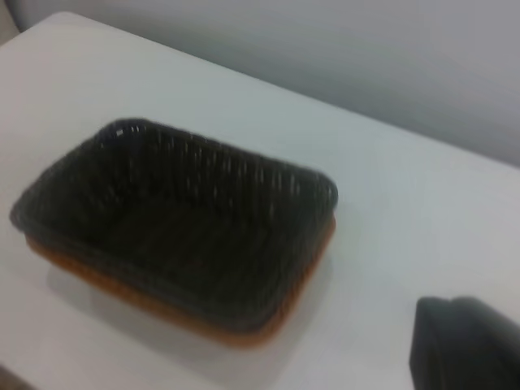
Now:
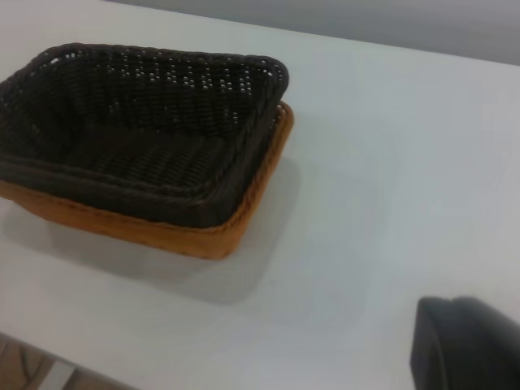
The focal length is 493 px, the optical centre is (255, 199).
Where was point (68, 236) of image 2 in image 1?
[108, 304]
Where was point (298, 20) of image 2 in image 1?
[352, 103]
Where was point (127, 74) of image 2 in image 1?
[186, 156]
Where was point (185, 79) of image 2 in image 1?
[239, 171]
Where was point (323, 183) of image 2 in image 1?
[355, 289]
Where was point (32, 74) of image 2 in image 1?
[100, 146]
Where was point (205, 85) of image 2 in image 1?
[256, 180]
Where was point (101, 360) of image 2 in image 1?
out of view
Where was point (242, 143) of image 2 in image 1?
[286, 262]
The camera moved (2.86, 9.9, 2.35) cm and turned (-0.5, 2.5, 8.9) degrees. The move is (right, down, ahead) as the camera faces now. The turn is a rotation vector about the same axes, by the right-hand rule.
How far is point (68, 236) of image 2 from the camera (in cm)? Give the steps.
Match in image 1: (108, 304)
Lens distortion: small
With the camera's turn undone = (108, 304) rotated by (0.5, -2.5, -8.9) degrees = (103, 324)
Parallax in y = 324 - 236 = 88 px
Pixels from centre = 324 - 199 = 125 px
Depth = (focal length * move down - pixels from centre * move ahead) / parallax = (493 * 9.9 - 125 * 2.35) / 88 = (4880.7 - 293.75) / 88 = 4586.95 / 88 = 52.1 cm
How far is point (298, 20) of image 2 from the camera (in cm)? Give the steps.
Match in image 1: (352, 103)
Lens distortion: small
With the camera's turn undone = (352, 103) rotated by (0.5, -2.5, -8.9) degrees = (314, 87)
Parallax in y = 87 - 20 = 67 px
Pixels from centre = 87 - 199 = -112 px
Depth = (focal length * move down - pixels from centre * move ahead) / parallax = (493 * 9.9 - (-112) * 2.35) / 67 = (4880.7 - (-263.2)) / 67 = 5143.9 / 67 = 76.8 cm
